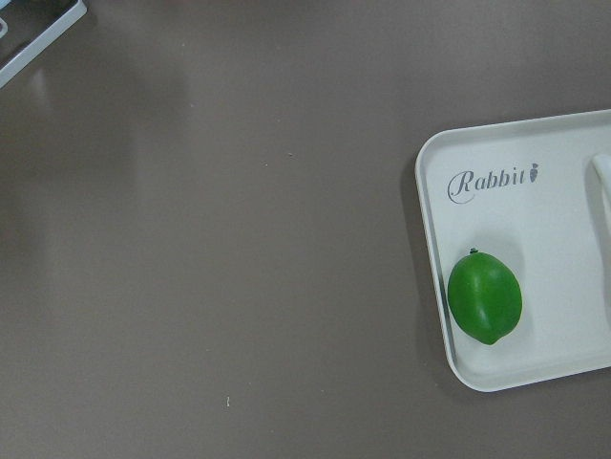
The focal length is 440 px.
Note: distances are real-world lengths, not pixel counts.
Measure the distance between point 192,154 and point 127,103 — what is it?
0.067 metres

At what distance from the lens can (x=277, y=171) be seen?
1.230 feet

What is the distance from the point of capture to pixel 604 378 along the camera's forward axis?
0.391 metres

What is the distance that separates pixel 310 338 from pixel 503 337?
0.167 meters

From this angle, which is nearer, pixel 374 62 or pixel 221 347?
pixel 221 347

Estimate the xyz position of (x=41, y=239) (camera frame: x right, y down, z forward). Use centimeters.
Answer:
(-21.0, 0.6, 35.2)

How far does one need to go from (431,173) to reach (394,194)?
37 millimetres

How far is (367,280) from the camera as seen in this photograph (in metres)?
0.376

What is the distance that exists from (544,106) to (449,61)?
0.319 feet

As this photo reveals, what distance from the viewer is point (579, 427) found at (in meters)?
0.385

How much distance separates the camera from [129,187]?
1.186ft

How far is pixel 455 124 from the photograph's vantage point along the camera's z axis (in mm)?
394

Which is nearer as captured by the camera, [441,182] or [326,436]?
[326,436]

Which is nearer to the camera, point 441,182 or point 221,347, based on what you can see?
point 221,347

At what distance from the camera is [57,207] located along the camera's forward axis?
35.5cm

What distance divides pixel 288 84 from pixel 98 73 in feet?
0.515

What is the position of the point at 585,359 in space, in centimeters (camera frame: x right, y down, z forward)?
(24.5, 11.1, 38.8)

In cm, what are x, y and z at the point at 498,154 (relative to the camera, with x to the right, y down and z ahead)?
(17.1, -6.9, 39.4)

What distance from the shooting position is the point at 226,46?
1.241ft

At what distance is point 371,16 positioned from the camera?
39.3 cm

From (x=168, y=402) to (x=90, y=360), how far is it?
0.228 feet
